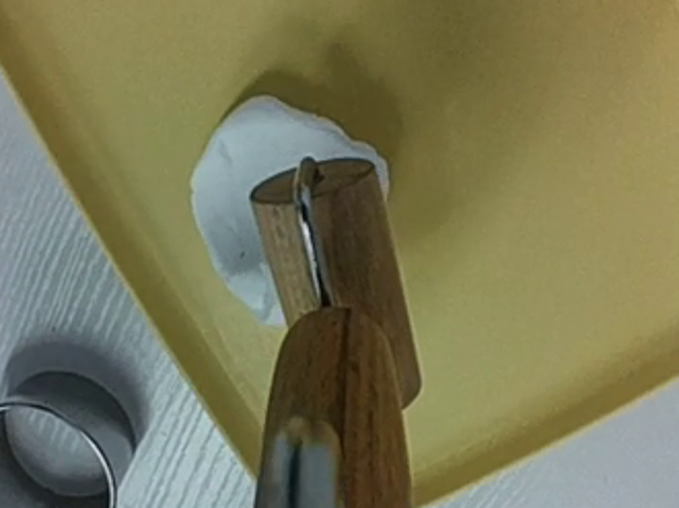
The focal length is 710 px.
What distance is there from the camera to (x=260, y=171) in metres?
0.22

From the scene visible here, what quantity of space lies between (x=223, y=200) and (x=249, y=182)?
0.038ft

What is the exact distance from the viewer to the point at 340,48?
0.741 feet

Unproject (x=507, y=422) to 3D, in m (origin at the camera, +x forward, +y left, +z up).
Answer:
(0.253, -0.062, -0.062)

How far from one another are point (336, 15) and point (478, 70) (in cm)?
5.0

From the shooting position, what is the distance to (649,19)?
0.726ft

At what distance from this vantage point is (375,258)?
15.0 cm

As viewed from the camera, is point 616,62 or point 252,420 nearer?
point 616,62

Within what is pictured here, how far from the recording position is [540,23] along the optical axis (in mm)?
223

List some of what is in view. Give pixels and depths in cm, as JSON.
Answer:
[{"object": "yellow tray", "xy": [550, 79], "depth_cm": 22.7}, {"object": "wooden roller", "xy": [340, 274], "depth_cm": 14.5}]

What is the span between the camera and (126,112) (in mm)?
231

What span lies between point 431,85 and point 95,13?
0.378 ft

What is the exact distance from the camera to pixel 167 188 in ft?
0.78

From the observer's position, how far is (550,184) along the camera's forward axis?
0.23 metres

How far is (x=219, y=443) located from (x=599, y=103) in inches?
7.26

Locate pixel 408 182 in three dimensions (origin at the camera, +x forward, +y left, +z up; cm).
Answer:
(23.5, -2.3, 2.4)

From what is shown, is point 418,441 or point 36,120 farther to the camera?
point 418,441
